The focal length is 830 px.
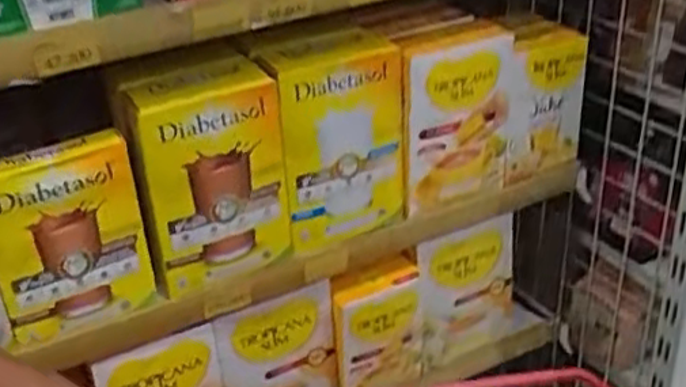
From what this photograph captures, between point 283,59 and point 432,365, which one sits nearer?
point 283,59

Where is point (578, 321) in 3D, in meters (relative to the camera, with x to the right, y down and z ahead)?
(0.332, 0.180, 1.186)

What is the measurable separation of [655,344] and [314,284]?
44.5 centimetres

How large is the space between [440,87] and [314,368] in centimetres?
35.0

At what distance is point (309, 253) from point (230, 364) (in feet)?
0.50

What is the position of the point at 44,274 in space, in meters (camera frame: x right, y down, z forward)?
(-0.274, 0.075, 0.751)

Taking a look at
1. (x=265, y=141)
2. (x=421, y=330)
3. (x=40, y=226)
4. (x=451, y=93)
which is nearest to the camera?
(x=40, y=226)

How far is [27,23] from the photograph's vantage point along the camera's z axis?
0.67 m

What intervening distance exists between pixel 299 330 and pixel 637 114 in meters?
0.47

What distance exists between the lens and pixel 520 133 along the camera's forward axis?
3.260ft

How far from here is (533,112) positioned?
962mm

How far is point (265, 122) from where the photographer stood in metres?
0.80

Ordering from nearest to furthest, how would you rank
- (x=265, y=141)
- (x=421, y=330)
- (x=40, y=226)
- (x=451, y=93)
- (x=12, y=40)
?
(x=12, y=40), (x=40, y=226), (x=265, y=141), (x=451, y=93), (x=421, y=330)

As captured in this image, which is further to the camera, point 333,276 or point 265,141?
point 333,276

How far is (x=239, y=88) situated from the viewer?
0.77 m

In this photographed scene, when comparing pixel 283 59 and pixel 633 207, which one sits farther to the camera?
pixel 633 207

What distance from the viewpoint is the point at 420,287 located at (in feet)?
3.20

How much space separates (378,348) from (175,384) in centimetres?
24.3

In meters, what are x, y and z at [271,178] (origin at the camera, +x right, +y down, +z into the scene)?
(-0.073, -0.015, 0.831)

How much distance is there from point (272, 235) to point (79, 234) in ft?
0.64

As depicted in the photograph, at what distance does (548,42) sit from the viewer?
954 mm

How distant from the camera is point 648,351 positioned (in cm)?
107.1

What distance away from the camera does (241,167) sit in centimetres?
80.4
